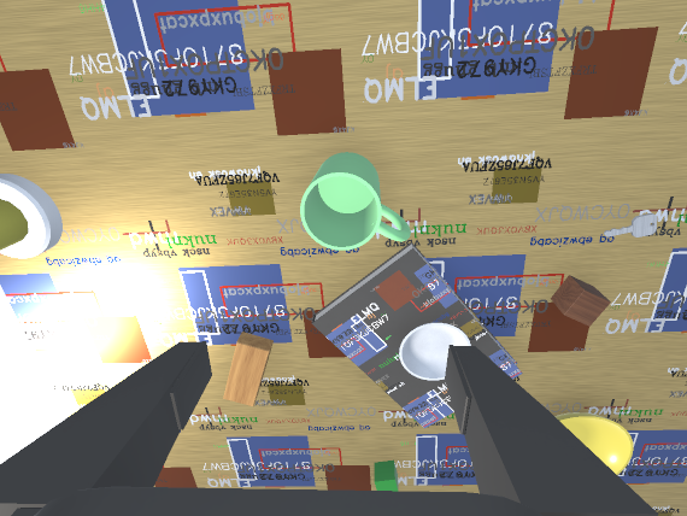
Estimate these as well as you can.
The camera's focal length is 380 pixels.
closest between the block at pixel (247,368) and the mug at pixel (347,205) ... mug
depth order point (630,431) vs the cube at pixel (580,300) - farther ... point (630,431)
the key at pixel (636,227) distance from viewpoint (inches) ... 15.0
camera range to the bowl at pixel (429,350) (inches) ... 17.3
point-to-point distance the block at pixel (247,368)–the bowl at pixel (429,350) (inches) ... 8.7
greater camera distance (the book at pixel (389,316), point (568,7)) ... book at pixel (389,316)
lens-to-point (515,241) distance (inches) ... 15.7
